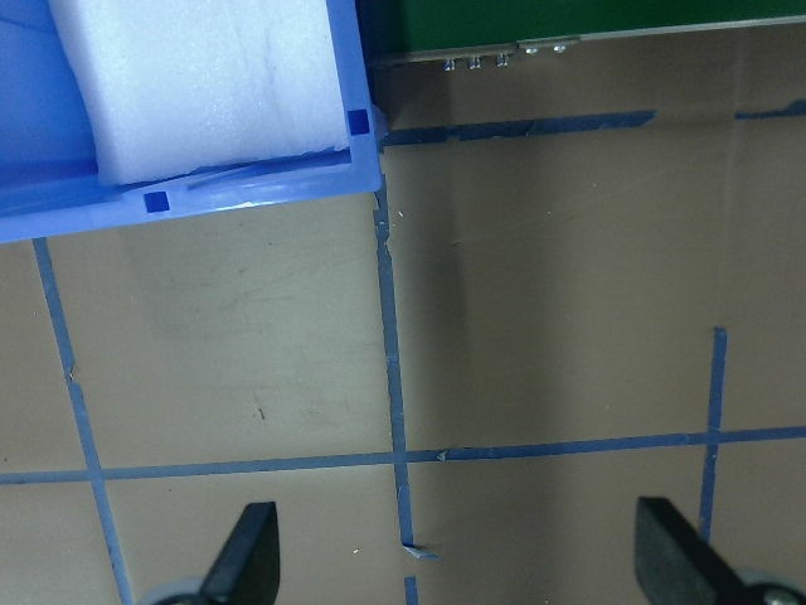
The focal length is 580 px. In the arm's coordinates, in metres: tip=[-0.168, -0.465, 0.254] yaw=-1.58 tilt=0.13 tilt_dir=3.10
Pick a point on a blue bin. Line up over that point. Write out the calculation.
Blue bin: at (48, 93)
Spot straight below the gripper: (426, 296)
Offset right in the image ≈ -0.214 m
Offset up in the image ≈ 0.137 m
Image right, in the arm's axes = (cos(yaw), sin(yaw)) = (cos(-1.58), sin(-1.58)) = (-0.009, -1.000)
Image up, in the arm's axes = (-sin(yaw), cos(yaw)) = (1.000, -0.009)
Move = offset right × image right + offset up × image up = -0.214 × (-0.009, -1.000) + 0.137 × (1.000, -0.009) = (0.139, 0.213) m
Goal = tip + move = (-0.168, -0.465) + (0.139, 0.213) = (-0.029, -0.252) m
Length of the move = √(0.139² + 0.213²) = 0.254 m
Already lined up (within 0.02 m)? 0.254 ≥ 0.02, so no
